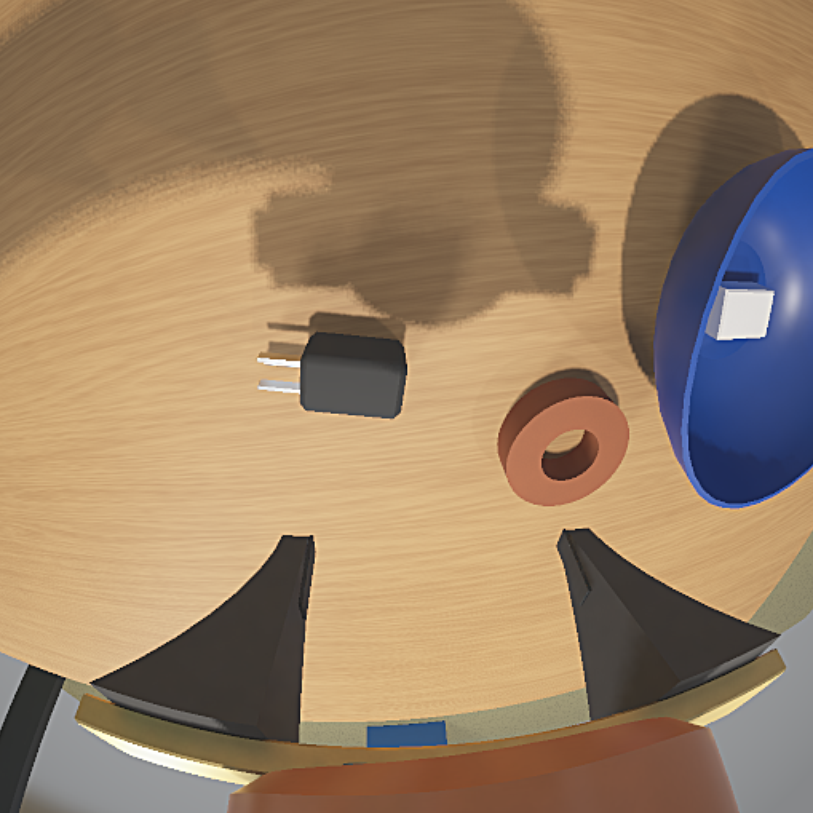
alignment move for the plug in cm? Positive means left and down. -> 2.8, -0.6
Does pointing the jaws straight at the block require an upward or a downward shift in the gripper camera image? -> up
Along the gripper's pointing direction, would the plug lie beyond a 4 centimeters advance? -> Yes
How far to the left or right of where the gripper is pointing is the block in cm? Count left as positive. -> -16.4
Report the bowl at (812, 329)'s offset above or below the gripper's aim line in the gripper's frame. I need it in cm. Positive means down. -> -3.4
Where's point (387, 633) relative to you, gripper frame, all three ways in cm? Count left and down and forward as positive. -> 1.2, 24.1, 10.6
